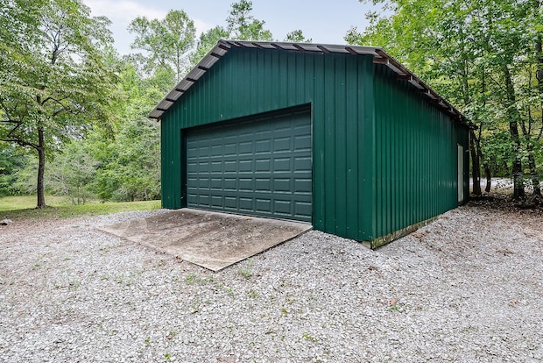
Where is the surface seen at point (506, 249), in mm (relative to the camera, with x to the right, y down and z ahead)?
(4379, 1263, 5186)

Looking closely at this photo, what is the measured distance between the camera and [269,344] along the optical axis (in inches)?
87.6

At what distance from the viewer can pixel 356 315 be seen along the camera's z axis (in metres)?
2.70

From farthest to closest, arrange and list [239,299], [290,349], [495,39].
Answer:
[495,39]
[239,299]
[290,349]

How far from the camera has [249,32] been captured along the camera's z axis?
2086cm

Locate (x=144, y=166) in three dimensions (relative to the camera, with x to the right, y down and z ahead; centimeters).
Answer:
(-653, -79, 1427)

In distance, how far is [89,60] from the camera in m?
9.27

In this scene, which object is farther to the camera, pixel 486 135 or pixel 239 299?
pixel 486 135

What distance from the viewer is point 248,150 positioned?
20.8 ft

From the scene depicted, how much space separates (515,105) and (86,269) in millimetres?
11102

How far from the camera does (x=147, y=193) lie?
53.2ft

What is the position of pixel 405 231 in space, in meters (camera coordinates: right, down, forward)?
(2.63, 0.99, 5.46)

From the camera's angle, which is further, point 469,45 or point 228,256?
point 469,45

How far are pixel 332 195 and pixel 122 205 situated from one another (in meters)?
9.36

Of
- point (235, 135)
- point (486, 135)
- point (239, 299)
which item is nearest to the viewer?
point (239, 299)

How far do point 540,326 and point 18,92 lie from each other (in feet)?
36.0

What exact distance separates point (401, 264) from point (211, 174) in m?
4.89

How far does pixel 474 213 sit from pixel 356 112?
6.34 metres

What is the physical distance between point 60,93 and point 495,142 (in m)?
14.0

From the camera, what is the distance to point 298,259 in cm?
380

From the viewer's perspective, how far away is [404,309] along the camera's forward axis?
287 cm

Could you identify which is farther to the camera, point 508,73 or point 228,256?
point 508,73

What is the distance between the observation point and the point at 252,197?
6269mm
